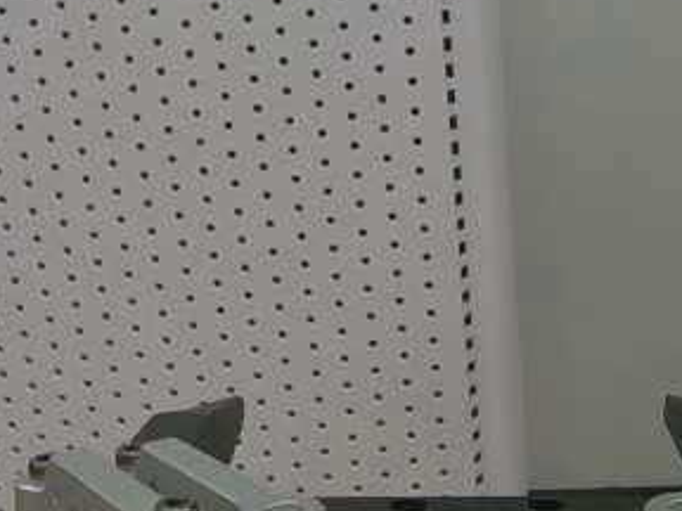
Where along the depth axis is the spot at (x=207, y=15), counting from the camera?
49.6 cm

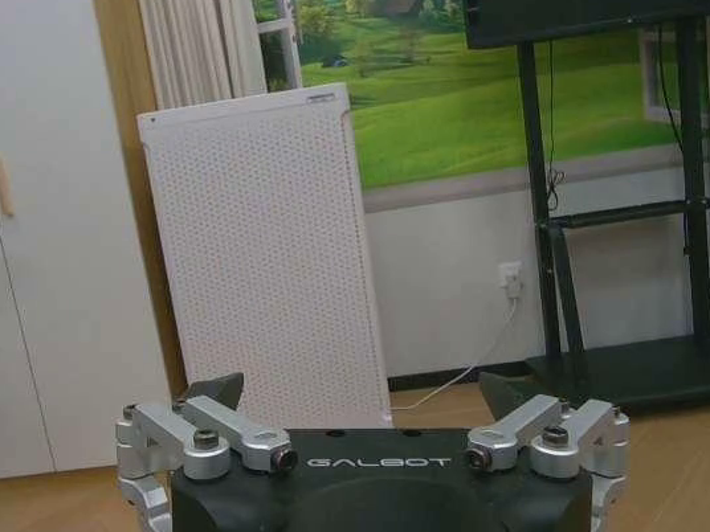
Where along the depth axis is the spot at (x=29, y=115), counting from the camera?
137.0 cm

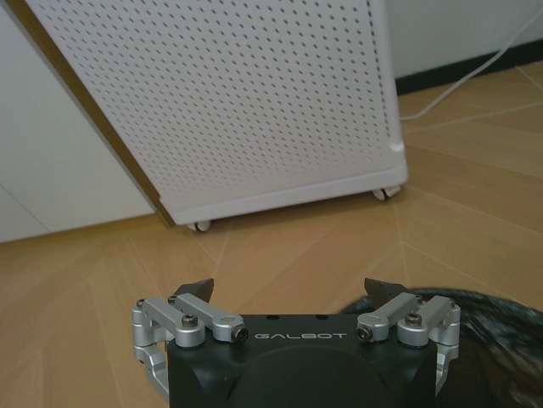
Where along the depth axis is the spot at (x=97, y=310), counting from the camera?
77.6 cm

